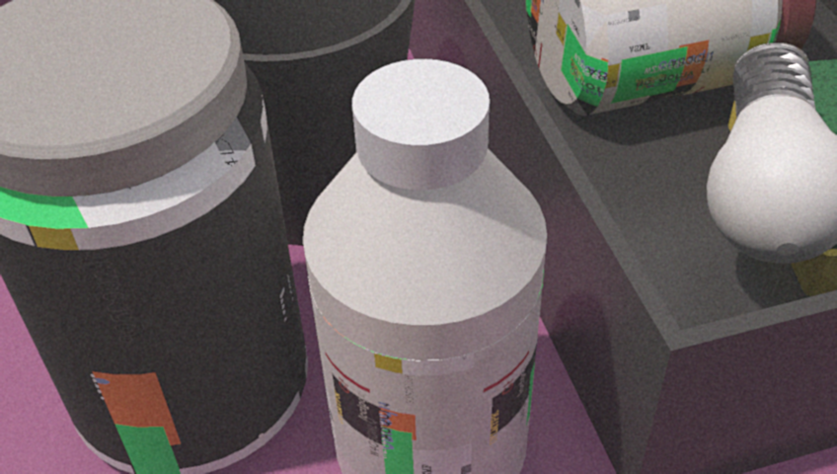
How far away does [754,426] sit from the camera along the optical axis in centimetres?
28.4

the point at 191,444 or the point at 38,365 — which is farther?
the point at 38,365

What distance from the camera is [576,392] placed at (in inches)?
12.84

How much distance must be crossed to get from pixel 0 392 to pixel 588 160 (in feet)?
0.76

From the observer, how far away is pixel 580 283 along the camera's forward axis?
0.979 feet

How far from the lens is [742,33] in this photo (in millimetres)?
377

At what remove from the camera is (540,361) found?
1.100ft

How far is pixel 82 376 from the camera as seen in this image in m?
0.27

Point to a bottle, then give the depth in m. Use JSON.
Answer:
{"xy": [426, 282], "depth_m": 0.226}

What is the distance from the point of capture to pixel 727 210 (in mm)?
310

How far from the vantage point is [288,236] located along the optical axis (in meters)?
0.37

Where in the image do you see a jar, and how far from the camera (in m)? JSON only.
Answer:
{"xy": [147, 229], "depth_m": 0.229}

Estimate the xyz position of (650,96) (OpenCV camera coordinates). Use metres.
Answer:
(0.091, -0.055, 0.393)

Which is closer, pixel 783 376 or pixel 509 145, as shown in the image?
pixel 783 376

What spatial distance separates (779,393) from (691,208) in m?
0.12

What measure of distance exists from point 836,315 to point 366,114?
5.20 inches

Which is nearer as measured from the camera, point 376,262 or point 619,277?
point 376,262

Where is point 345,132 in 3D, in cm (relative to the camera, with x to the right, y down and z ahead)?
(-2.4, -3.5, 33.2)

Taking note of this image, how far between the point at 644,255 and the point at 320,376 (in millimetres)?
125
